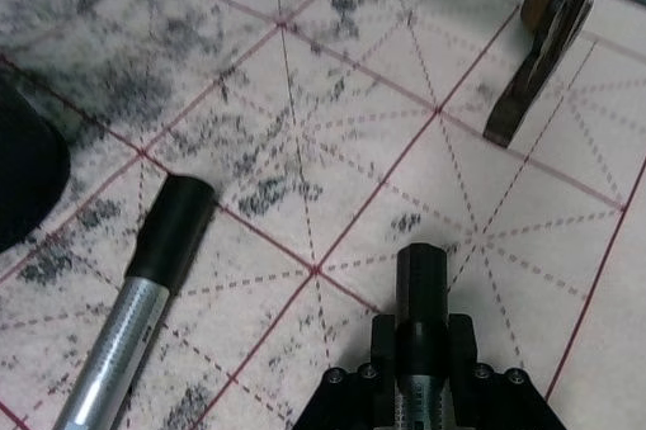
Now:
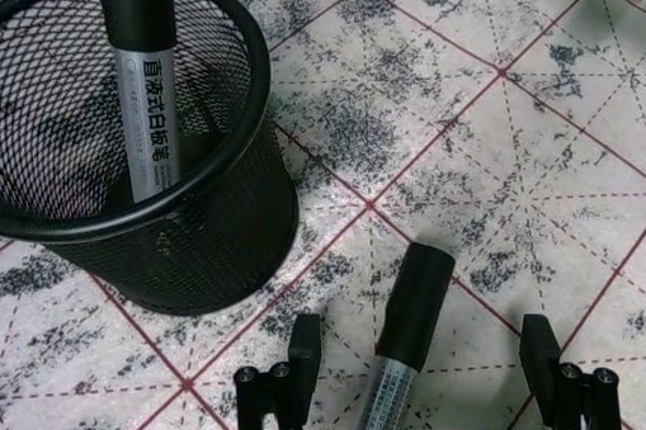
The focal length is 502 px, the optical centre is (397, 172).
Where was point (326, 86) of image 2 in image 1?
[109, 55]
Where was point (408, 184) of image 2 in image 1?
[182, 130]
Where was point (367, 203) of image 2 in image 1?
[139, 152]
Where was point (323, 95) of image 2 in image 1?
[104, 63]
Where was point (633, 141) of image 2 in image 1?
[406, 70]
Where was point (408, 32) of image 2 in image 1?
[195, 0]
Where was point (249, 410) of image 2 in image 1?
on the gripper
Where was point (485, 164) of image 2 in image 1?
[259, 104]
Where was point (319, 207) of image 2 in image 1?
[91, 161]
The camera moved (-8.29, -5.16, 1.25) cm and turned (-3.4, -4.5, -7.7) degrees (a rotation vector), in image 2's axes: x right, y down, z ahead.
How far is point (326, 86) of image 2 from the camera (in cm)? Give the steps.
Match in image 1: (109, 55)
Lens distortion: small
Corrected for the turn = (109, 55) rotated by (3.4, 4.5, 7.7) degrees = (174, -6)
Disparity in x = 174 − 326 = -152 px
Pixels from centre = 174 − 397 = -223 px
Depth = (focal length × move right − pixels from centre × move ahead) ÷ disparity = (502 × (-8.29) − (-223) × 1.25) ÷ (-152) = (-4161.58 − (-278.75)) ÷ (-152) = -3882.83 ÷ (-152) = 25.5 cm
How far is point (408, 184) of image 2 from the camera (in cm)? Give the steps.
Match in image 1: (182, 130)
Lens distortion: small
Corrected for the turn = (182, 130) rotated by (3.4, 4.5, 7.7) degrees = (235, 76)
Disparity in x = 235 − 408 = -173 px
Pixels from centre = 235 − 397 = -162 px
Depth = (focal length × move right − pixels from centre × move ahead) ÷ disparity = (502 × (-8.29) − (-162) × 1.25) ÷ (-173) = (-4161.58 − (-202.5)) ÷ (-173) = -3959.08 ÷ (-173) = 22.9 cm
